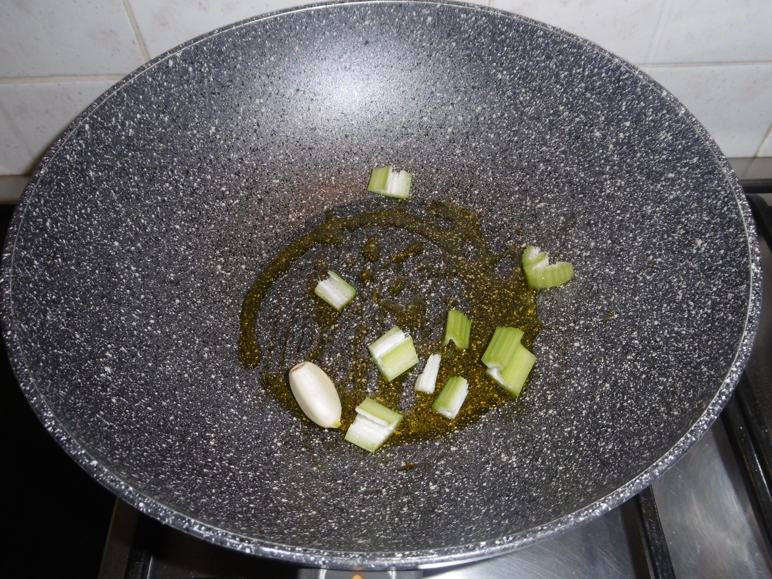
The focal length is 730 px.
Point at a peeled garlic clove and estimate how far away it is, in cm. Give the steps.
Location: (316, 394)
Opposite edges: (297, 364), (336, 428)
Size in pixels = √((336 − 297)² + (428 − 364)²) = 75 px
True size ≈ 3.0 cm
Distance from the camera = focal length × true size ÷ size in pixels = 730 × 3.0 ÷ 75 = 29.2 cm
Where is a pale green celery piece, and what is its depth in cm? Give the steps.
Location: (370, 427)
Opposite edges: (352, 442), (390, 408)
Size in pixels = √((390 − 352)² + (442 − 408)²) = 51 px
True size ≈ 2.1 cm
Distance from the camera = focal length × true size ÷ size in pixels = 730 × 2.1 ÷ 51 = 30.1 cm
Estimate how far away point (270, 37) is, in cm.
32.8
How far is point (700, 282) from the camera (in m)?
0.29
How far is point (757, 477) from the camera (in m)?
0.28
